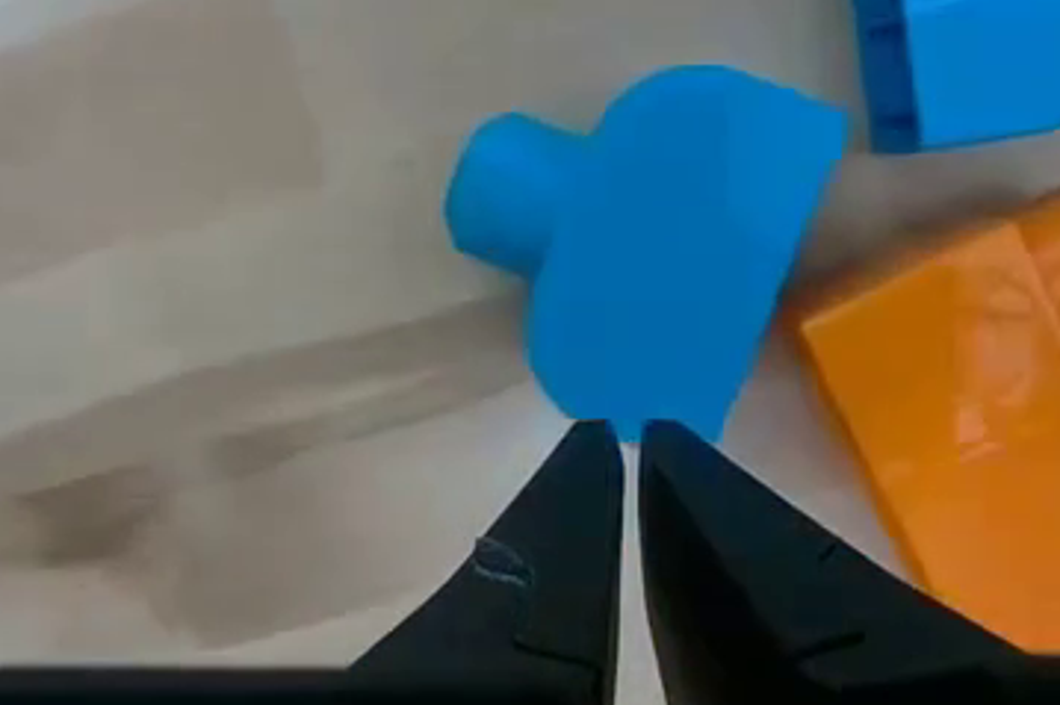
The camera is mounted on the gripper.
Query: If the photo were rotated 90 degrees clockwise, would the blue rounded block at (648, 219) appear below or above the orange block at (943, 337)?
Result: Above.
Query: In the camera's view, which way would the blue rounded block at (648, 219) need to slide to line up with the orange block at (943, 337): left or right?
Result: Right.
